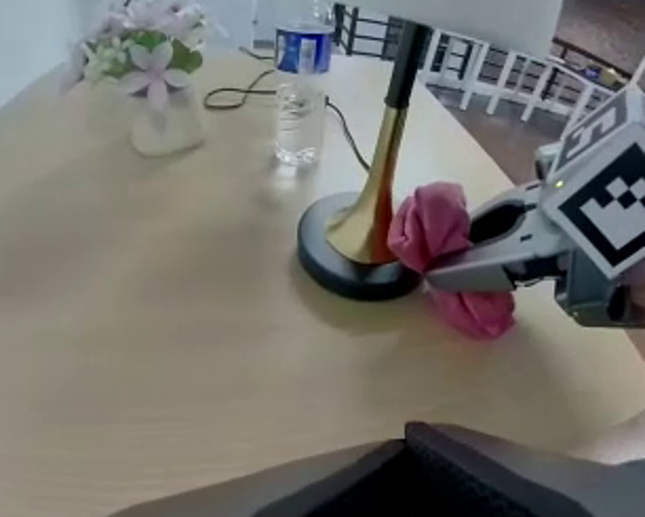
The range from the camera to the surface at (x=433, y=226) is 22.4 centimetres.
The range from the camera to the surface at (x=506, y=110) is 301.2 centimetres.
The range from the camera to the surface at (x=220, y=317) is 25.1 centimetres.
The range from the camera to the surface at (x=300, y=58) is 30.7 centimetres.
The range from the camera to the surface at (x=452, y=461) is 7.2 centimetres.
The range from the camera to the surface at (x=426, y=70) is 270.3 centimetres.
